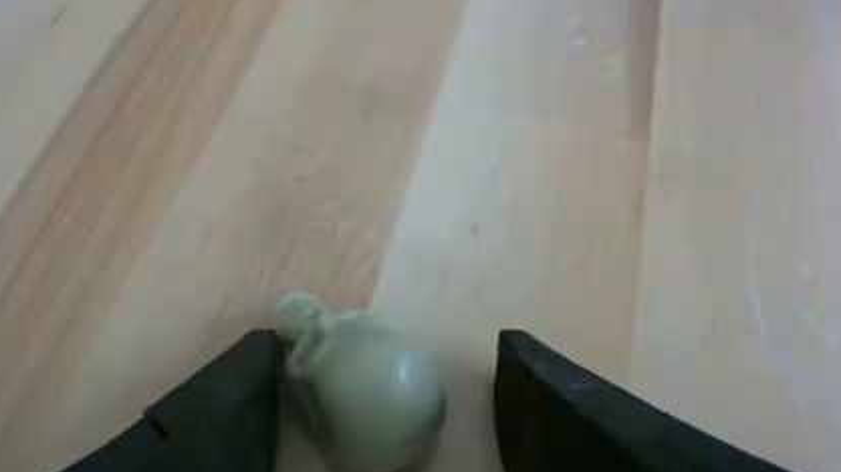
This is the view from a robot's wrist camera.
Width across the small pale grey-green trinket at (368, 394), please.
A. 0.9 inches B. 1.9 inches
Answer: A. 0.9 inches
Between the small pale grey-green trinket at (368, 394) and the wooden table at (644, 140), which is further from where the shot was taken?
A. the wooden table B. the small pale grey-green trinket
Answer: A. the wooden table
